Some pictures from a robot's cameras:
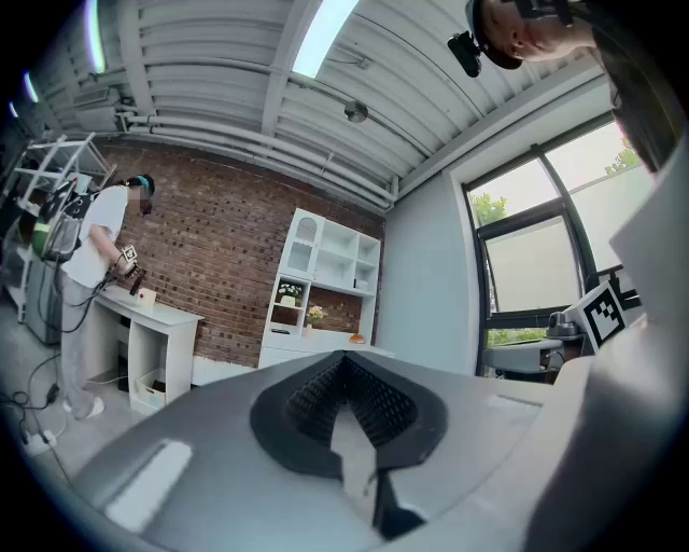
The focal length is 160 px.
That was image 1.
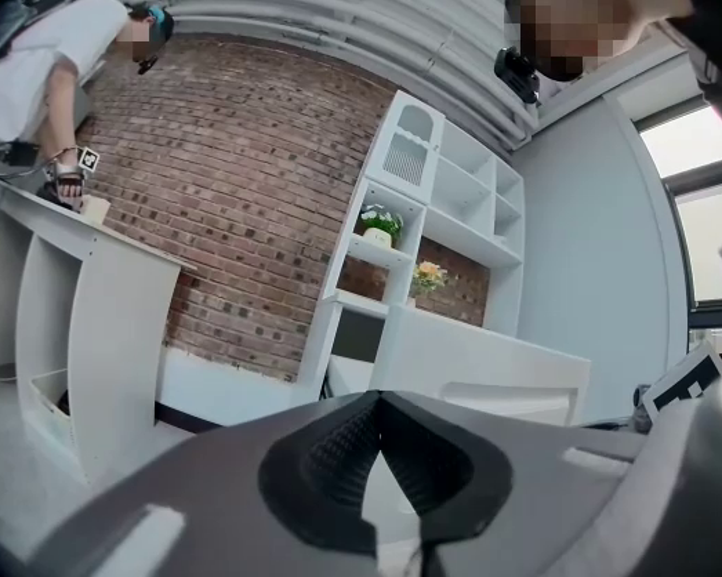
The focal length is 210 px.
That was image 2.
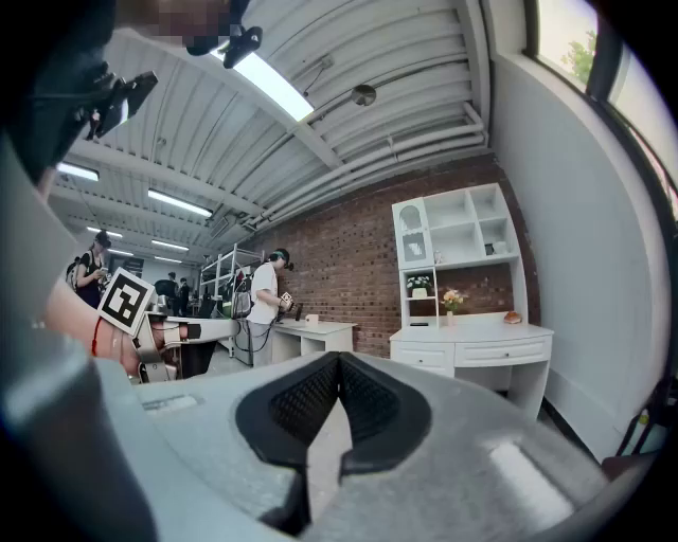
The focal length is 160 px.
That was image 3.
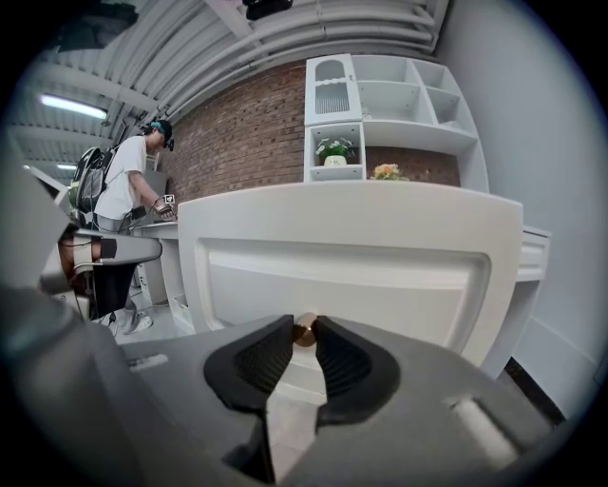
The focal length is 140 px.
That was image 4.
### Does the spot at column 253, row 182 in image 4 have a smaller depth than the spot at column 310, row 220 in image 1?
Yes.

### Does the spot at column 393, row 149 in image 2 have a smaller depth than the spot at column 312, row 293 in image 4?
No.

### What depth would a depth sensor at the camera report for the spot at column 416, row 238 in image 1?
1.83 m.

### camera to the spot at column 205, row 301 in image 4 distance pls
0.14 m.

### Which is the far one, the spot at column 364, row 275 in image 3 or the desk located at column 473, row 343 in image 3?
The spot at column 364, row 275 in image 3.

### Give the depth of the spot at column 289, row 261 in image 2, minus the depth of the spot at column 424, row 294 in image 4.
0.87 m.

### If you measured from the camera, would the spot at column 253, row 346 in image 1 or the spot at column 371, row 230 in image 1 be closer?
The spot at column 253, row 346 in image 1.

